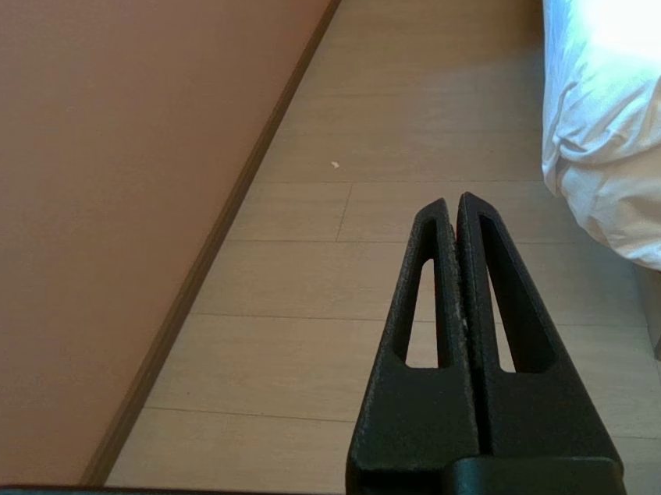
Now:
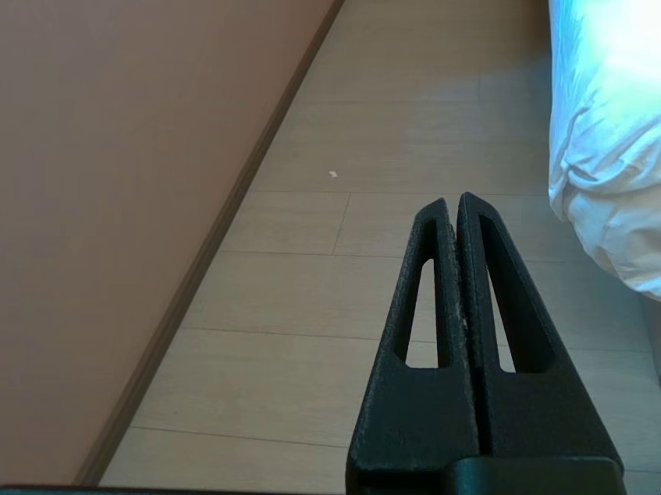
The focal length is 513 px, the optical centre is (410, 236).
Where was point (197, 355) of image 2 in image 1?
[207, 338]
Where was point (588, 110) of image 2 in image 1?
[576, 84]
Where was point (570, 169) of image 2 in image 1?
[562, 143]
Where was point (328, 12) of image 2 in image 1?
[327, 8]
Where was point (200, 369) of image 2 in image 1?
[211, 351]
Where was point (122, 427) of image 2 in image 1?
[137, 407]
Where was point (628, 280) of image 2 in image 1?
[619, 248]
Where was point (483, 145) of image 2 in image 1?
[481, 134]
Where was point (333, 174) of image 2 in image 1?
[335, 164]
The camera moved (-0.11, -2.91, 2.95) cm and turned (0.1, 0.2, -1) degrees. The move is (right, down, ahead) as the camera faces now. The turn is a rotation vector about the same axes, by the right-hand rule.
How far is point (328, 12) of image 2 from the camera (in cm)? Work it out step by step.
Match in image 1: (327, 8)
Lens distortion: small
Corrected for the turn = (327, 8) rotated by (-0.1, -0.2, 1) degrees = (329, 8)
Shift in y = 8 - 12 = -4 px, too small to triangulate
Estimated depth ≈ 181.2 cm
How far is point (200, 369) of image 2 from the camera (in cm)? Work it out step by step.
Match in image 1: (211, 351)
Lens distortion: small
Corrected for the turn = (211, 351) rotated by (-0.1, -0.2, 1) degrees = (207, 349)
Shift in y = 349 - 369 = -20 px
Pixels from centre = 349 - 236 = 113 px
Depth = (focal length × move down - pixels from centre × move ahead) / shift = (513 × (-2.91) - 113 × 2.95) / (-20) = (-1492.83 - 333.35) / (-20) = -1826.18 / (-20) = 91.3 cm
